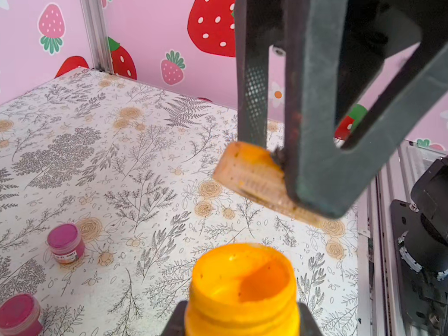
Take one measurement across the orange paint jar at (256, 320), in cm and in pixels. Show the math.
Actual span ≈ 2.8 cm
Edges: (184, 320), (299, 320)
Span in the image = 299 − 184 = 115 px
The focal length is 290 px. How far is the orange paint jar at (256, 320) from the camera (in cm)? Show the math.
Depth = focal length × actual span ÷ span in the image = 290 × 2.8 ÷ 115 = 7.1 cm
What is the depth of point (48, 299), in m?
0.318
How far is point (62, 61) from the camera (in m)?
0.670
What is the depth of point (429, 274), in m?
0.387
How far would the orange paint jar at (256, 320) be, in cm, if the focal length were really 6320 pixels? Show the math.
Depth = focal length × actual span ÷ span in the image = 6320 × 2.8 ÷ 115 = 153.9 cm
